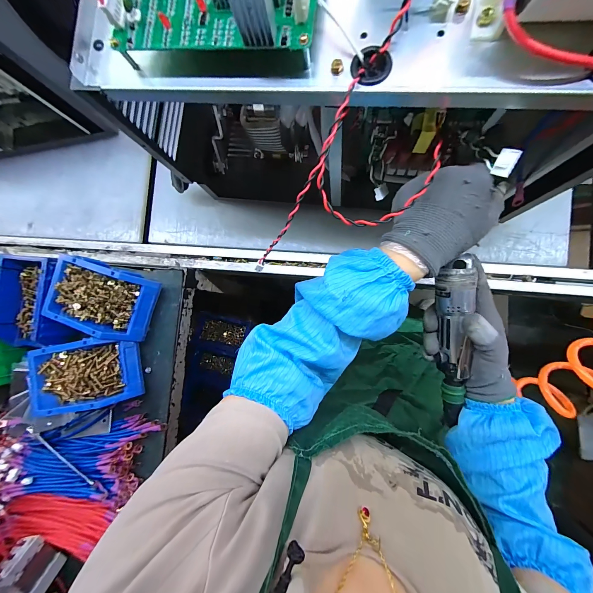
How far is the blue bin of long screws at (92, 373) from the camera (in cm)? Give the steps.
Endpoints: (28, 384), (141, 367)
Physical size ≈ 19.4 cm
Size in pixels = √((141 − 28)² + (384 − 367)²) = 114 px
Focal length ≈ 260 px
Depth = focal length × physical size ÷ size in pixels = 260 × 19.4 ÷ 114 = 44.2 cm
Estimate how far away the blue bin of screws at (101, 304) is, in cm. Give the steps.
Endpoints: (50, 282), (152, 315)
Physical size ≈ 18.4 cm
Size in pixels = √((152 − 50)² + (315 − 282)²) = 107 px
Depth = focal length × physical size ÷ size in pixels = 260 × 18.4 ÷ 107 = 44.7 cm
